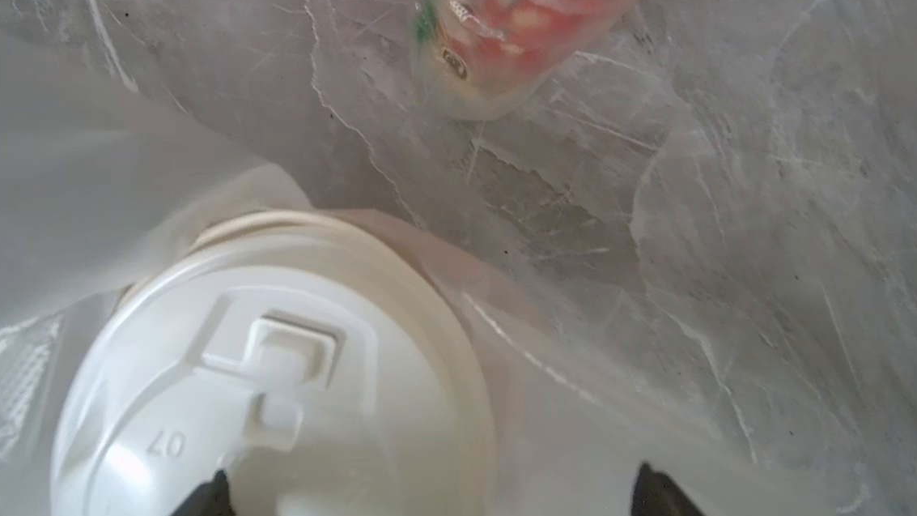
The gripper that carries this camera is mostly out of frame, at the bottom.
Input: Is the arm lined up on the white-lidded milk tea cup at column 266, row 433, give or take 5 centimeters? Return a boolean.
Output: true
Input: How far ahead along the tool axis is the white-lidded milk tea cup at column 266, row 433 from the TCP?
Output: Estimated 7 millimeters.
